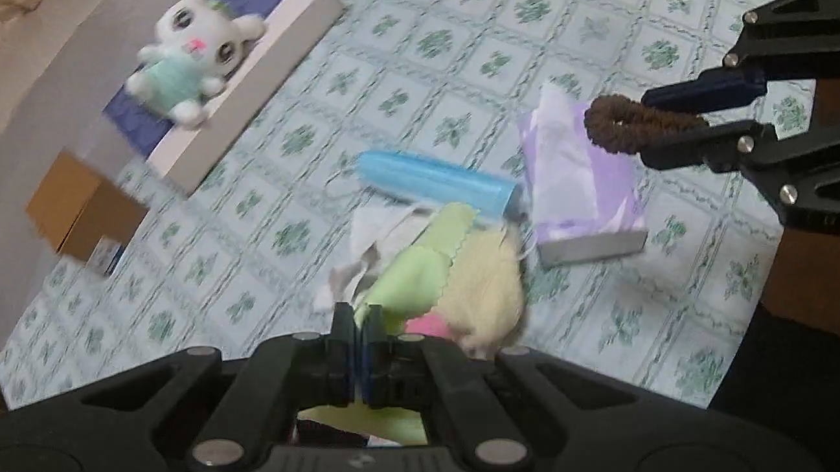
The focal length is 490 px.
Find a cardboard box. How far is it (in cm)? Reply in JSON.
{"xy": [76, 209], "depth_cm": 57.7}
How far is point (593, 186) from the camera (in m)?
0.362
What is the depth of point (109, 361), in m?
0.564
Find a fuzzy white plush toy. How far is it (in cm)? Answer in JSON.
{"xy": [198, 48], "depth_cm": 56.9}
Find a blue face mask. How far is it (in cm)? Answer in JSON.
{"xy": [407, 177], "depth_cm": 46.5}
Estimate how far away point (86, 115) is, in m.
0.857
